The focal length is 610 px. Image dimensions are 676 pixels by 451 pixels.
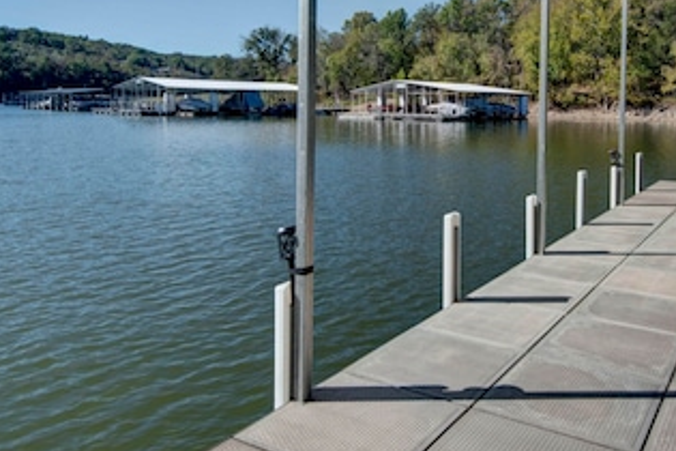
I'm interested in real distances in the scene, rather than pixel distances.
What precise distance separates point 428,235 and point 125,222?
16.2 ft

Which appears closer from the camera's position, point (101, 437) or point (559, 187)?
point (101, 437)

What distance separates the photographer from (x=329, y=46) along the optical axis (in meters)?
65.7

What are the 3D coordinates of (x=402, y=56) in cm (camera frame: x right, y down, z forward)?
(676, -1735, 6003)

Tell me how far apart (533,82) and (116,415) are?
47.6m

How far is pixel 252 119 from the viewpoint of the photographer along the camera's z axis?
52.0 metres

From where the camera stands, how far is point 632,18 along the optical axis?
40.5 meters

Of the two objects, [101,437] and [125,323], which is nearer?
[101,437]

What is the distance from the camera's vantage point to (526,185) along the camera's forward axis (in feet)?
41.4

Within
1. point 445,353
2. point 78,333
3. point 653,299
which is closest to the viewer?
point 445,353

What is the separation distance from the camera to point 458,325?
3561mm

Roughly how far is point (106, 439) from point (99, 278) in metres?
3.52

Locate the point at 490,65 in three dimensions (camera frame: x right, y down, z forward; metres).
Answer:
(13.92, -14.53, 52.19)

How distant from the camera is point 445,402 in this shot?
267 cm

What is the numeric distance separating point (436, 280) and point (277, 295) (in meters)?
4.12

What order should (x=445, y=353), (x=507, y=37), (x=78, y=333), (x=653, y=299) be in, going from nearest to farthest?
(x=445, y=353)
(x=653, y=299)
(x=78, y=333)
(x=507, y=37)

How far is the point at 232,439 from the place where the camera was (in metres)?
2.56

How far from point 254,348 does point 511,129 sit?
3109 centimetres

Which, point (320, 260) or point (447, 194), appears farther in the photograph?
point (447, 194)

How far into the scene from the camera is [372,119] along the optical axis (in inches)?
1774

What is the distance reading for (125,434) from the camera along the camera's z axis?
4163 mm

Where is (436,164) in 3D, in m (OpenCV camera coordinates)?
(2.94, -1.82, 17.35)

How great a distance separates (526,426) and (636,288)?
2.02m
